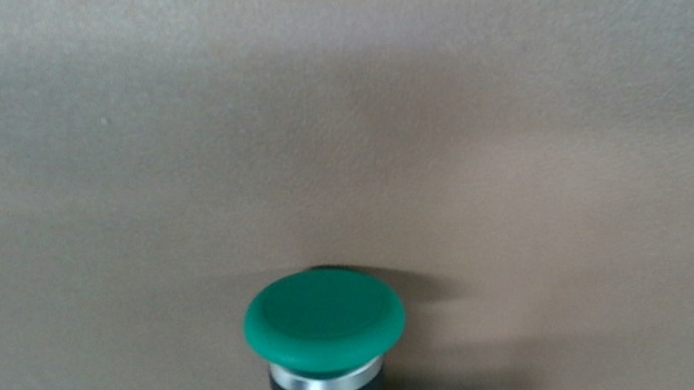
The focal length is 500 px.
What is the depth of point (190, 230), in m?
0.133
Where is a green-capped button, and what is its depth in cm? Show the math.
Location: (319, 322)
Edges: (244, 322), (403, 322)
Size in pixels = 403 - 244 = 159 px
True size ≈ 3.7 cm
Distance = focal length × true size / size in pixels = 500 × 3.7 / 159 = 11.6 cm
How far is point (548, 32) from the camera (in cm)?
10.9
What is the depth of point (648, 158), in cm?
12.1
